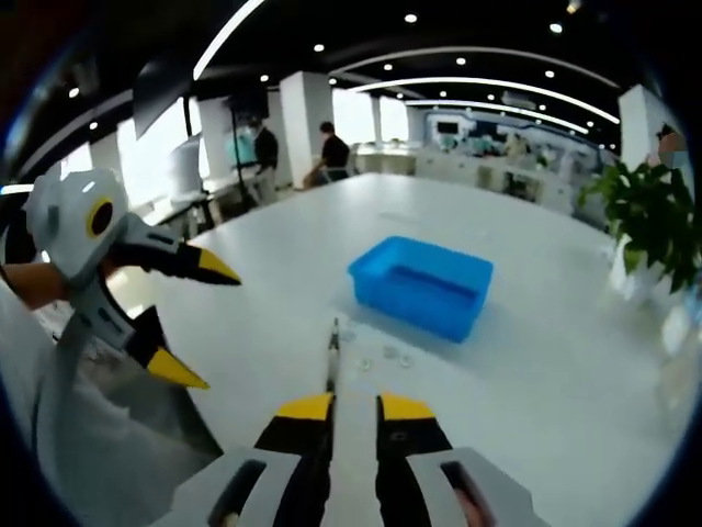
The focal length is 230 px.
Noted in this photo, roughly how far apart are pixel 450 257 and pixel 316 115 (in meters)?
3.96

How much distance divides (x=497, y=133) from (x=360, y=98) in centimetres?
308.3

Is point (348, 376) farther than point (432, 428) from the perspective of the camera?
Yes

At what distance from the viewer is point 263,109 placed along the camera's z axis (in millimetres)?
1293

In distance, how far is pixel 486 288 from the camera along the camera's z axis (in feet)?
0.78

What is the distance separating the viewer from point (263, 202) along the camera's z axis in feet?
6.96

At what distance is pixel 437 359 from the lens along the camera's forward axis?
0.760 ft

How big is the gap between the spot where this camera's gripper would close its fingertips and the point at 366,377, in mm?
105

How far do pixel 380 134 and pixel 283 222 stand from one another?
5126 millimetres

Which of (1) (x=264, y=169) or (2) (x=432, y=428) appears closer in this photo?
(2) (x=432, y=428)

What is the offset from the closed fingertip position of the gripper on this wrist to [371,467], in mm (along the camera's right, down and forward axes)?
(10, 90, 20)

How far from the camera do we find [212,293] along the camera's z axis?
1.189 ft

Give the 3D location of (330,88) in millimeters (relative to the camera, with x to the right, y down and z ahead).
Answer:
(-407, -3365, 3009)

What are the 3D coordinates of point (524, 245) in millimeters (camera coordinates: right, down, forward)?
(402, -84, 435)

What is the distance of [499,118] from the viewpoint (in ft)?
11.17

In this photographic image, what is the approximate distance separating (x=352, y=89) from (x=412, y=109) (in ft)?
5.83

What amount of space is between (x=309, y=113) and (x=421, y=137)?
3205 millimetres

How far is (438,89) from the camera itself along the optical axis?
383.7 cm

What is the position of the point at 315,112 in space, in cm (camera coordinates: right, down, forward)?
(-63.9, -278.5, 306.4)

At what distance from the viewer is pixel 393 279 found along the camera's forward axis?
0.35 metres

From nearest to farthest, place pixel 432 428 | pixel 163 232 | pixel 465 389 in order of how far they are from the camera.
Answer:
1. pixel 432 428
2. pixel 163 232
3. pixel 465 389

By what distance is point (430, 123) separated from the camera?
4.51m

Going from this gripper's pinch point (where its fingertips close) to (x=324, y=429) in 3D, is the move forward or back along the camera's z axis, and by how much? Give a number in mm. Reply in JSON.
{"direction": "back", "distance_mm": 56}

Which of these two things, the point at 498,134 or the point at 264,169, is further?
the point at 498,134

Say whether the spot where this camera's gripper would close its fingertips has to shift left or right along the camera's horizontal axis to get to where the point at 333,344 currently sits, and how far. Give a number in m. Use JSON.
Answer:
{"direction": "left", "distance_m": 0.027}

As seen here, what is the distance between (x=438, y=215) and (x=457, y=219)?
56mm

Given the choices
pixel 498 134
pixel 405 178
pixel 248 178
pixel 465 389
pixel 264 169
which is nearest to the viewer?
pixel 465 389
